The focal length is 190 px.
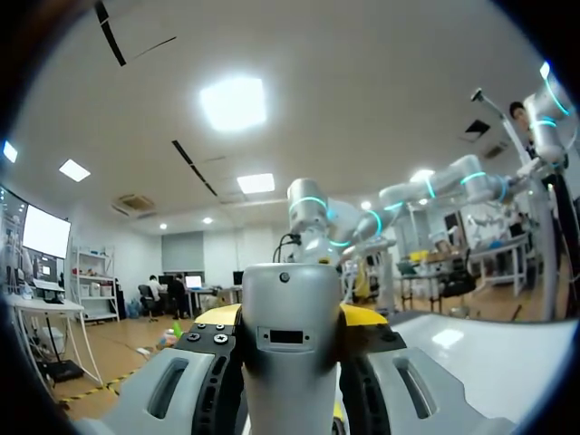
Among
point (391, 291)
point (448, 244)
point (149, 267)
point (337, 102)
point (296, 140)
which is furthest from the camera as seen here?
point (149, 267)

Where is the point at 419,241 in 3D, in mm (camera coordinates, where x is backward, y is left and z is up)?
(-4130, -3158, -437)

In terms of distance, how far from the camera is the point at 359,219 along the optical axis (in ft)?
1.846

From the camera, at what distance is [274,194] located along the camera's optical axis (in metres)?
3.892

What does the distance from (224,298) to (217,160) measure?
8.138ft

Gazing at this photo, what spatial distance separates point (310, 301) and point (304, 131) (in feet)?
8.083

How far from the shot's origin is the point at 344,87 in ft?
5.121

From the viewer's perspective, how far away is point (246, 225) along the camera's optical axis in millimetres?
4976

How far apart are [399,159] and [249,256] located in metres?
4.033

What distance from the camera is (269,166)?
9.496ft

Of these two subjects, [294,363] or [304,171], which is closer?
[294,363]

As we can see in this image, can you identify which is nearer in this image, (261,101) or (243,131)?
(261,101)

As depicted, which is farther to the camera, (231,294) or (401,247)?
(401,247)

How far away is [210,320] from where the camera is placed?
81 mm

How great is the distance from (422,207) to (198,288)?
6259mm

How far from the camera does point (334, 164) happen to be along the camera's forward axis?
3.055 m

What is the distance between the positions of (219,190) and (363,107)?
2787mm

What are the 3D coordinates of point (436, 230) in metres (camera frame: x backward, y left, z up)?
(-4.298, -3.950, -0.177)

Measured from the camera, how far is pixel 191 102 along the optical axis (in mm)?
1449

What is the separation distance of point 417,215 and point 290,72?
463.7 centimetres

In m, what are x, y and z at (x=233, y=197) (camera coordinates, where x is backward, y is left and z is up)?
(-3.719, 1.234, 0.549)

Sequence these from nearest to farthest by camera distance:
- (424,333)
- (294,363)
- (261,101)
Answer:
(294,363)
(424,333)
(261,101)

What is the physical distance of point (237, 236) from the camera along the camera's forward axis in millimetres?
4862
